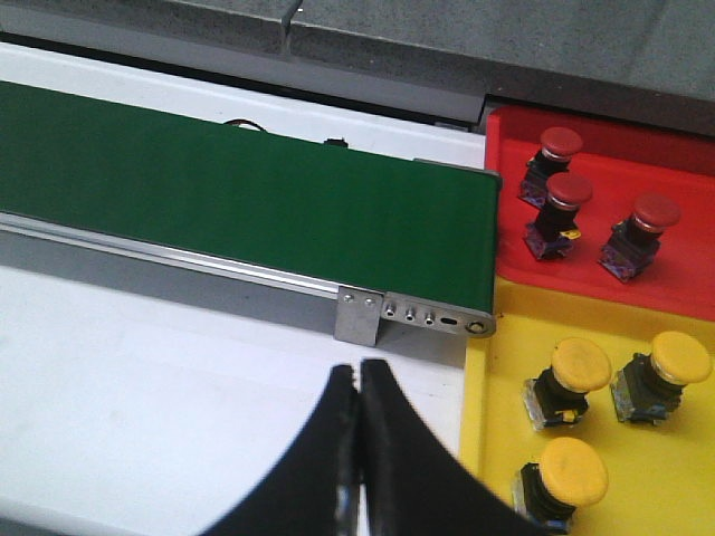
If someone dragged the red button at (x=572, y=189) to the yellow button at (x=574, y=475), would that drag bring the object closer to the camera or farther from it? closer
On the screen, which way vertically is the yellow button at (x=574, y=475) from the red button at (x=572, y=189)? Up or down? down
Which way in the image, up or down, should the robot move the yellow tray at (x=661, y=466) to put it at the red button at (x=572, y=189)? up
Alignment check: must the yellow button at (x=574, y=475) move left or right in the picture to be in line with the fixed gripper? left
